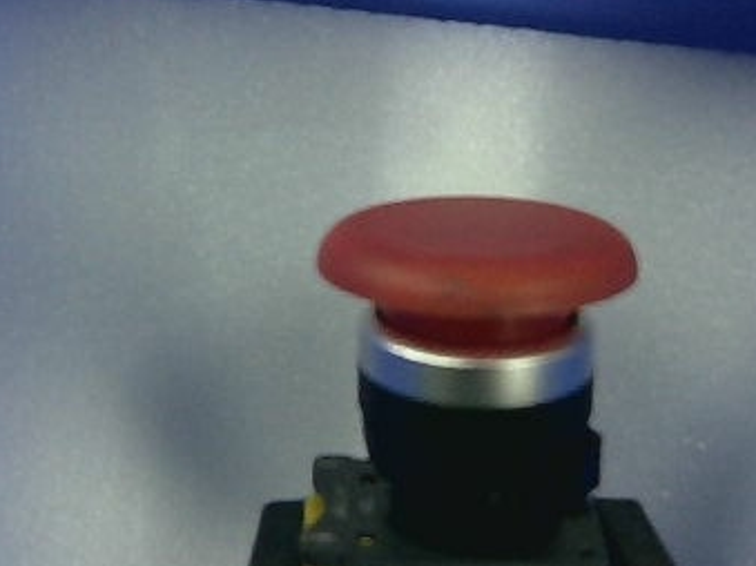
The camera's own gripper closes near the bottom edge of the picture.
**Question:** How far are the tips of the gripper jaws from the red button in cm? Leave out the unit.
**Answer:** 6

